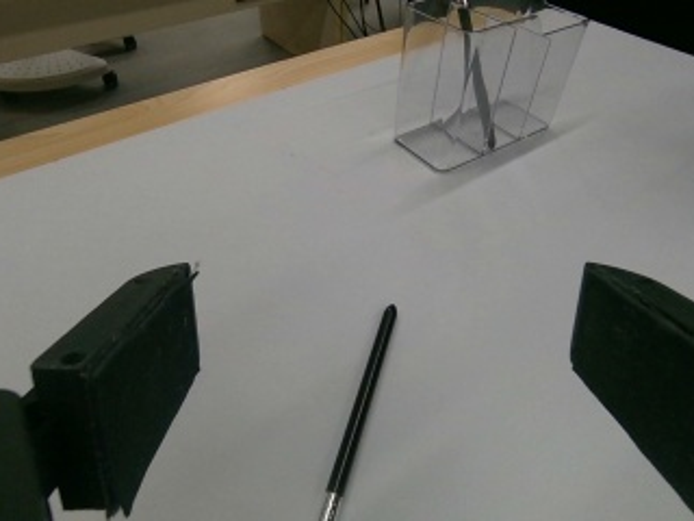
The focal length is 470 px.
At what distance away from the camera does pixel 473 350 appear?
241mm

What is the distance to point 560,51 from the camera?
1.105 ft

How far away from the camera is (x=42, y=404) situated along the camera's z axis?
0.203 ft

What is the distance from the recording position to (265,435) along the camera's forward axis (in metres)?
0.21

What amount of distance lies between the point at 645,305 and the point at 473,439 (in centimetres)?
14.7

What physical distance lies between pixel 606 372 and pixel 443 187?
256 mm

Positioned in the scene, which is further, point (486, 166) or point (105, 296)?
point (486, 166)

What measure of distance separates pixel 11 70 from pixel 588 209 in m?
1.86

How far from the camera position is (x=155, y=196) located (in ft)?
1.06

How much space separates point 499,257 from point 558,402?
9.5 cm

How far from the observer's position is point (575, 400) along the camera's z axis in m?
0.22

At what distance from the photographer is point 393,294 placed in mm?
266

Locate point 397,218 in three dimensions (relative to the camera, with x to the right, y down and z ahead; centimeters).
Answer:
(3.3, -2.8, 31.2)

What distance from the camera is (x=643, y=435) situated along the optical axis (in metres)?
0.08

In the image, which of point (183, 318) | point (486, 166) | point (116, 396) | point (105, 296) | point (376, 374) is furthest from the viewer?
point (486, 166)

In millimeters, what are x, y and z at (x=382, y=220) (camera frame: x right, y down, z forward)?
(23, -26, 310)

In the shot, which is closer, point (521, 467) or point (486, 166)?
point (521, 467)
